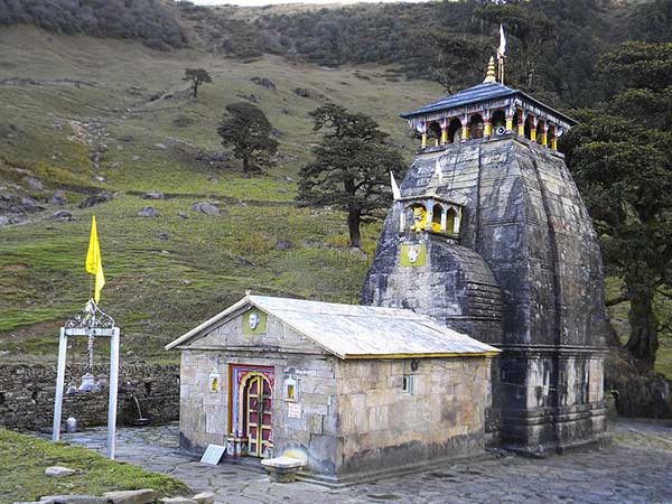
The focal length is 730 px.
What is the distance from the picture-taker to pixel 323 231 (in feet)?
143

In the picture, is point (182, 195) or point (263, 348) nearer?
point (263, 348)

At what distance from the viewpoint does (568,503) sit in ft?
41.3

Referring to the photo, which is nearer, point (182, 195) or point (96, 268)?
point (96, 268)

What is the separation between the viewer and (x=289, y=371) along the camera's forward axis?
14.1 meters

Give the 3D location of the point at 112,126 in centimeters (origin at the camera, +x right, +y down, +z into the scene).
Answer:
(-2032, -1146, 6625)

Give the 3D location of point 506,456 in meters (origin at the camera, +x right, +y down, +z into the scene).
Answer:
(3.95, 4.73, 16.84)

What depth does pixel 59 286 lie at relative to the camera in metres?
29.6

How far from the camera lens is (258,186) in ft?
178

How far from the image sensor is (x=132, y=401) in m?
20.0

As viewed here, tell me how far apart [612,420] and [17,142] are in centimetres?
4508

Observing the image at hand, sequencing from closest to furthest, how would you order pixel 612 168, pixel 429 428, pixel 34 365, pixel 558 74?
pixel 429 428
pixel 34 365
pixel 612 168
pixel 558 74

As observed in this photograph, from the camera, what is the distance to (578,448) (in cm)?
1844

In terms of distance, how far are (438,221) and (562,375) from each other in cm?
500

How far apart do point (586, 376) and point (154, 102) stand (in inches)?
2696

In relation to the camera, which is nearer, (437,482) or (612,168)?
(437,482)

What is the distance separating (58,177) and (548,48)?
39.4 metres

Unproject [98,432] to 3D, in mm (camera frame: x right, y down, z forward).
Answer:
(-5897, 4482, 18047)

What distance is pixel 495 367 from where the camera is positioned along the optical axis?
698 inches

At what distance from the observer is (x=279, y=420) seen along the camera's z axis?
14.2 m

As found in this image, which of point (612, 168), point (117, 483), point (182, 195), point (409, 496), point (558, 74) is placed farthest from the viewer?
point (558, 74)

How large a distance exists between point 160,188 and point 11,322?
90.0 feet

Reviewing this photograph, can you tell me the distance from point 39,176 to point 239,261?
2005 centimetres
